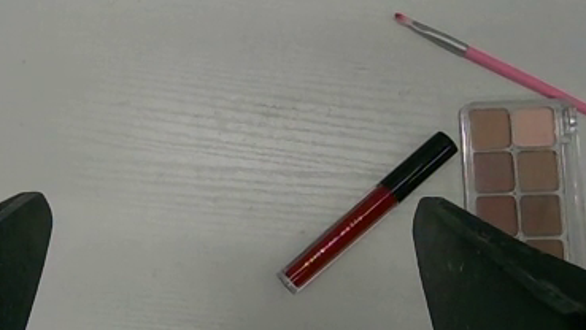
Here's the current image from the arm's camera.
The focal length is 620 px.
- With columns numbered from the left edge, is the column shift that would bring the red lip tube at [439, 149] to the centre negative or positive?
- Negative
- Seen from the wrist camera, if the arm fetches the red lip tube and brings it back to the gripper's starting point, is the trip back a move to the left?
- Yes
- From the camera's view, which way, right or left, would the gripper need to slide to meet the eyeshadow palette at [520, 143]?
- Right
- If a wipe transition reveals the image starting from the right edge, is the gripper revealed after or before the eyeshadow palette?
- After
